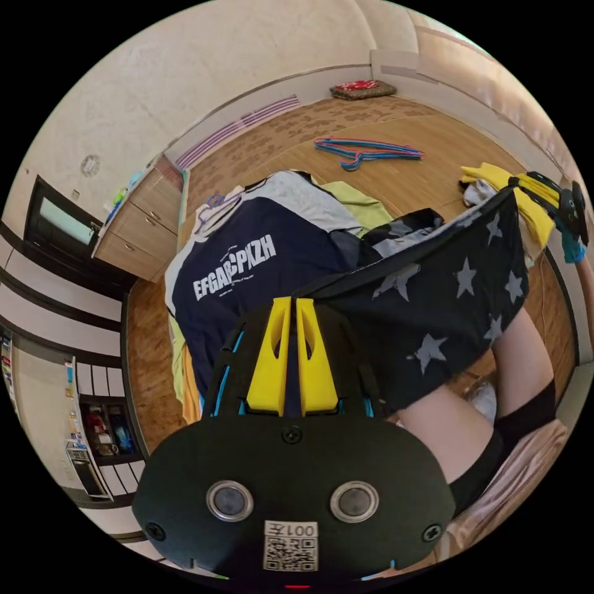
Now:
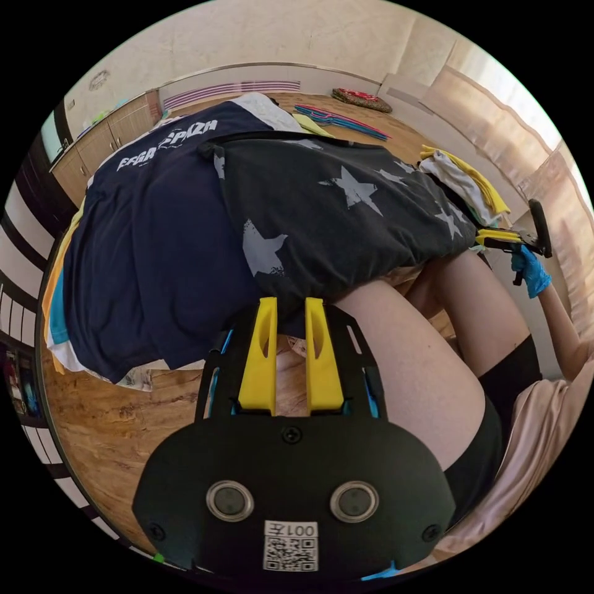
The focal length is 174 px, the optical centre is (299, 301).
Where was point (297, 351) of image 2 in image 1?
hidden
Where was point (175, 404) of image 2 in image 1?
hidden
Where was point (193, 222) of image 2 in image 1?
hidden
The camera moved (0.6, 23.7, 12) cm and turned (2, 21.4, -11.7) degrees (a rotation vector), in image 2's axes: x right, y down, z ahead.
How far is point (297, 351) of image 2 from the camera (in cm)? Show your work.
Same point in image 1: hidden, so can't triangulate
Depth by eye ≈ 66.1 cm
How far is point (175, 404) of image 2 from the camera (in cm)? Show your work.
Same point in image 1: hidden, so can't triangulate
Depth by eye ≈ 55.9 cm
